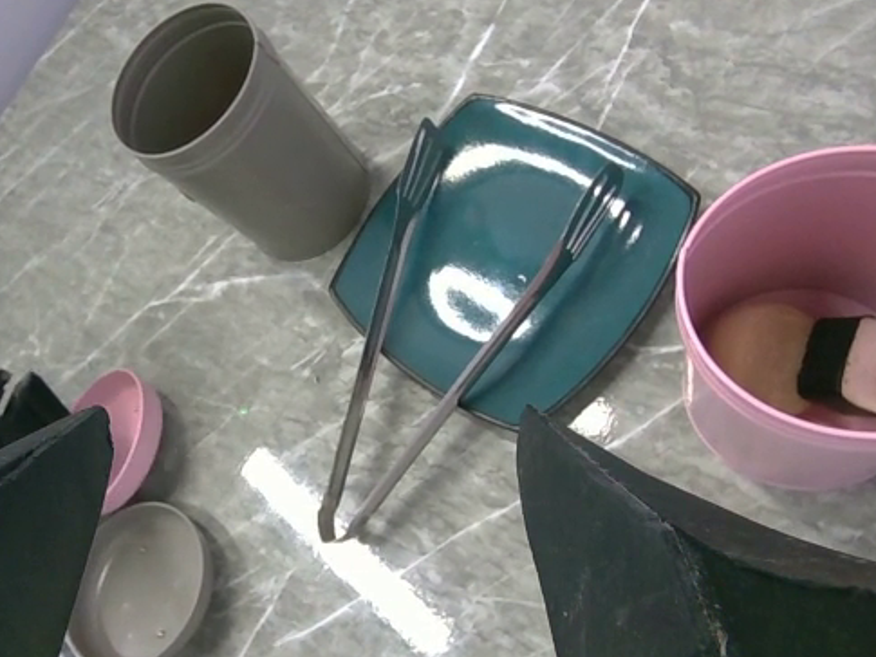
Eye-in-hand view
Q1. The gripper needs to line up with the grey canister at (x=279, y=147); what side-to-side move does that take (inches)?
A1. About 1.2 in left, I think.

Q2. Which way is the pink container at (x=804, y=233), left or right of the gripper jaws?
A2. Right.

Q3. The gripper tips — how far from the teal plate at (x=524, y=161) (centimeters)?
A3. It measures 35.0 cm.

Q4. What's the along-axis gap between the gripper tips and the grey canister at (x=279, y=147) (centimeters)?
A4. I'd say 27.6 cm.

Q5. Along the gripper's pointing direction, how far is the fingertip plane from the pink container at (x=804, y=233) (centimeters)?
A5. Something like 14.5 cm.

